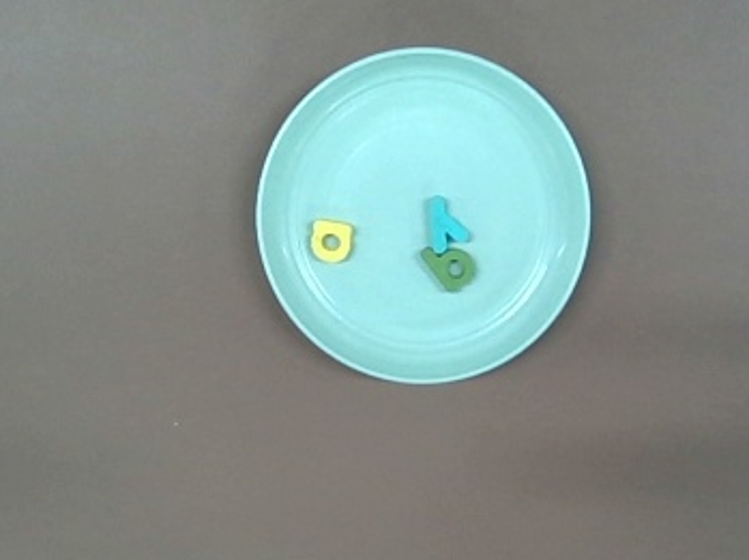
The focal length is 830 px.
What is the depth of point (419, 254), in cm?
52.0
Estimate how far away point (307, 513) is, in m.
0.57
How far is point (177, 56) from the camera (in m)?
0.49
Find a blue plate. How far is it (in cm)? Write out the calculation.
Position in the image: (406, 127)
Endpoints: (423, 48), (423, 382)
Apparent size = 382 − 48 = 334 px
Physical size ≈ 19.9 cm
Depth = focal length × physical size / apparent size = 830 × 19.9 / 334 = 49.5 cm
